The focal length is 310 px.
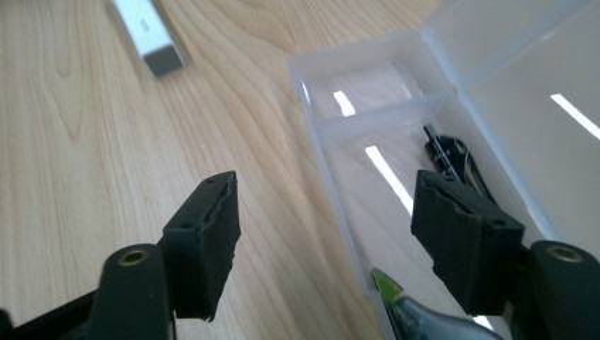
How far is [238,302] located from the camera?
12.8cm

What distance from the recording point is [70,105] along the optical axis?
0.574ft

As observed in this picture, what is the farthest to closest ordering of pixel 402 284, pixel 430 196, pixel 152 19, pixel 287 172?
1. pixel 152 19
2. pixel 287 172
3. pixel 402 284
4. pixel 430 196

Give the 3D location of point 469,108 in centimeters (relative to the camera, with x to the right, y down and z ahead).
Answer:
(8.0, -2.9, 14.4)

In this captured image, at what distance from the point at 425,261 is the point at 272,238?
6.7 centimetres

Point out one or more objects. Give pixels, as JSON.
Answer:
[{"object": "clear plastic box", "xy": [396, 106]}]

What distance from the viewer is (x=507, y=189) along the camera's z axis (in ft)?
0.419

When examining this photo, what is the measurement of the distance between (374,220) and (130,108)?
14.5 cm

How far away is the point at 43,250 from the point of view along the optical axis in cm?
14.0

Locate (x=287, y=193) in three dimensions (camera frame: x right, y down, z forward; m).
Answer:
(-0.005, 0.011, 0.147)

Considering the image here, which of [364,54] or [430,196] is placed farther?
[364,54]

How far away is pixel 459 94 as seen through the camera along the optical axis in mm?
147

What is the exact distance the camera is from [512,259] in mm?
66

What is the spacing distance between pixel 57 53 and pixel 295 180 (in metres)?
0.176

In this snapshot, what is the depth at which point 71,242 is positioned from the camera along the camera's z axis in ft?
0.463

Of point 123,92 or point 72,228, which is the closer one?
point 72,228

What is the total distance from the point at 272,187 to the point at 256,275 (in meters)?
0.041

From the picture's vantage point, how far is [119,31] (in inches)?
7.84
